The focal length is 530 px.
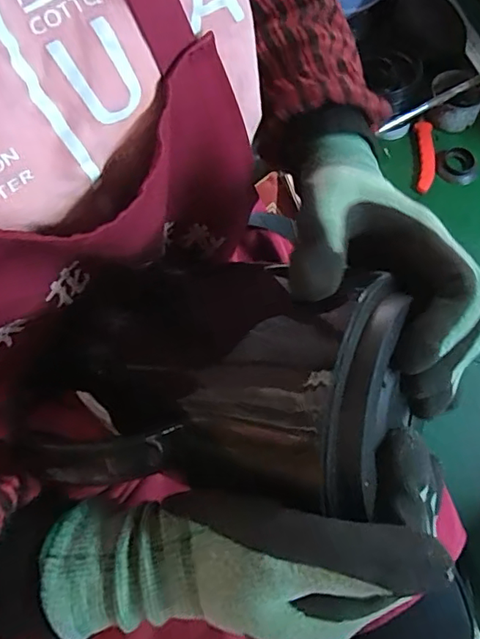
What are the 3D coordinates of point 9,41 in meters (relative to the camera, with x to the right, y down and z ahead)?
(-0.078, -0.099, 0.188)

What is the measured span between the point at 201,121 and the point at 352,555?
21.8 centimetres

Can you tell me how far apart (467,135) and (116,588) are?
26.02 inches

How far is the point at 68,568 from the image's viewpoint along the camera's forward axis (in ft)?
0.793

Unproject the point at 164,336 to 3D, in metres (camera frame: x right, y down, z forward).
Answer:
(-0.041, 0.007, 0.325)

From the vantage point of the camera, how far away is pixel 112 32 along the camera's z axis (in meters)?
0.205

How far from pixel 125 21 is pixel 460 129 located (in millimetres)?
588

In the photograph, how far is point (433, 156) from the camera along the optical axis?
2.146 feet

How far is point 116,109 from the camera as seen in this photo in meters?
0.222

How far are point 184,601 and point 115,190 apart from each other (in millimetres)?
180

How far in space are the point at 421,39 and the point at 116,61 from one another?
62.8cm

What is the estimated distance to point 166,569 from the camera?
236 mm

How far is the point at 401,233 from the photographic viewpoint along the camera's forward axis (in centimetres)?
25.6

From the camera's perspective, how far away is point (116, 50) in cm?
21.0

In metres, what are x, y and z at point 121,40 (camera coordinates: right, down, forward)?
(-0.046, -0.114, 0.210)

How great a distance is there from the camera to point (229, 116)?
0.284 meters

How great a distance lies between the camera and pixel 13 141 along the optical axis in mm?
204
